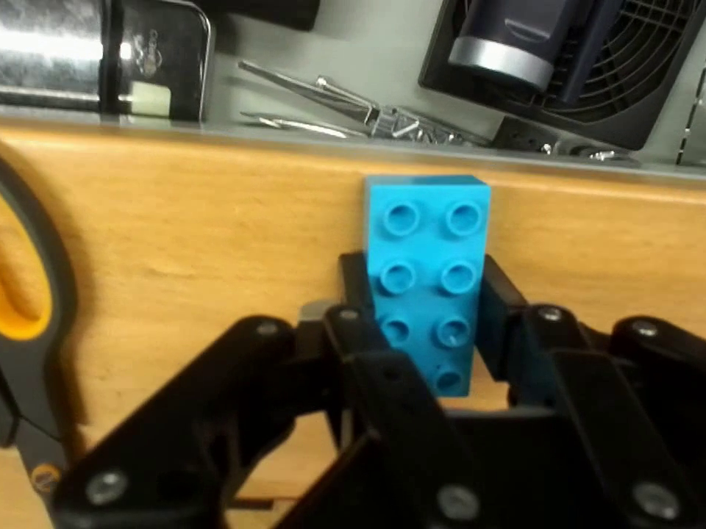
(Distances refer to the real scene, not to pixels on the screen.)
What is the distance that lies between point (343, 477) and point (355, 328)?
4.3 centimetres

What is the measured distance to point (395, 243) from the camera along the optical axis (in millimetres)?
153

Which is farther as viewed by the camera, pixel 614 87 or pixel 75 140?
pixel 614 87

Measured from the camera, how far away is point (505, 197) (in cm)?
16.9

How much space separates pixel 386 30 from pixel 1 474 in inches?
11.38

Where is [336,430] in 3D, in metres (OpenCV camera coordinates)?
(-0.004, 0.037, 0.121)

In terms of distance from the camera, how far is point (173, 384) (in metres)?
0.10

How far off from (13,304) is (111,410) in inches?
2.03

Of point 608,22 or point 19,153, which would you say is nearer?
point 19,153

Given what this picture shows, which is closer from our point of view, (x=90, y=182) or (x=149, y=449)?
(x=149, y=449)

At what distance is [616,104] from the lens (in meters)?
0.32

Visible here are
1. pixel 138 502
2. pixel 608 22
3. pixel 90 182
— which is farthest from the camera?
pixel 608 22

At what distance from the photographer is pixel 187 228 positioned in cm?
16.9

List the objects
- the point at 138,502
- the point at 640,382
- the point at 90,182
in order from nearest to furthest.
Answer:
the point at 138,502 < the point at 640,382 < the point at 90,182

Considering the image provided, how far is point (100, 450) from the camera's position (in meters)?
0.08

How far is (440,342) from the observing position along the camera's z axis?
0.517ft

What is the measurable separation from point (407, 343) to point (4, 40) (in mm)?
276

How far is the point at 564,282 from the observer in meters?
0.18

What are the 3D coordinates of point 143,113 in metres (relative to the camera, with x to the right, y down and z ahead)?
(-0.116, -0.084, 0.294)

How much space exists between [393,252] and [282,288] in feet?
0.14

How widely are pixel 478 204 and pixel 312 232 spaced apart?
0.169ft

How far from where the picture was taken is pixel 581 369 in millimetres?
101

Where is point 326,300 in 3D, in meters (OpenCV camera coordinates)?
(-0.009, 0.012, 0.180)
